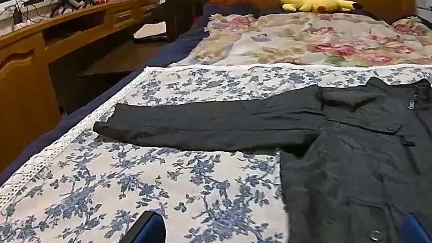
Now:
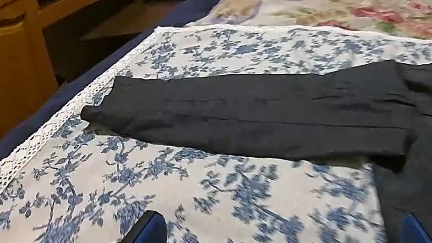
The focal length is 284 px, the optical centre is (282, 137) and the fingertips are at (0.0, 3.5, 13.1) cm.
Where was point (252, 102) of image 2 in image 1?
[211, 119]
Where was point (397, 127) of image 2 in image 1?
[302, 129]
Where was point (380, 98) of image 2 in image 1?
[297, 112]
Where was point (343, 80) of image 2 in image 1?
[274, 102]
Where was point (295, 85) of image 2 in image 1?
[242, 107]
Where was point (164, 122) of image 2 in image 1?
[151, 132]
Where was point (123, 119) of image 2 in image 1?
[123, 131]
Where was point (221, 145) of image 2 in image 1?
[188, 145]
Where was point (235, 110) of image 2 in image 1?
[199, 124]
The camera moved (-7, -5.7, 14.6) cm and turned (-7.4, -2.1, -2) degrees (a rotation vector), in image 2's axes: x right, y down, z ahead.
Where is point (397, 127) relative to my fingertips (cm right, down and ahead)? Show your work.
Same point in image 1: (302, 129)
Lens distortion: too large to triangulate
Depth by eye ≈ 28.8 cm
Right of the camera ≈ 12.4 cm
Down from the camera ≈ -1.1 cm
Offset = (right, down, depth) − fingertips = (12.4, -1.1, 28.8) − (0.0, 3.5, 13.1) = (12.4, -4.6, 15.7) cm
Between the fingers? no
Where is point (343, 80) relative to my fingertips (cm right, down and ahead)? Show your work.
Same point in image 1: (274, 102)
Lens distortion: small
Without the rotation = (274, 102) rotated by (7.4, 2.1, 2) degrees = (286, 64)
Parallax in x = 286 − 343 = -57 px
Pixels from centre = 286 − 282 = 4 px
Depth = (focal length × move right − pixels from centre × move ahead) ÷ parallax = (284 × (-7) − 4 × 14.6) ÷ (-57) = (-1988 − 58.4) ÷ (-57) = -2046.4 ÷ (-57) = 35.9 cm
Right of the camera ≈ 8.0 cm
Down from the camera ≈ -7.4 cm
Offset = (right, down, depth) − fingertips = (8.0, -7.4, 35.9) − (0.0, 3.5, 13.1) = (8.0, -10.9, 22.8) cm
Between the fingers? no
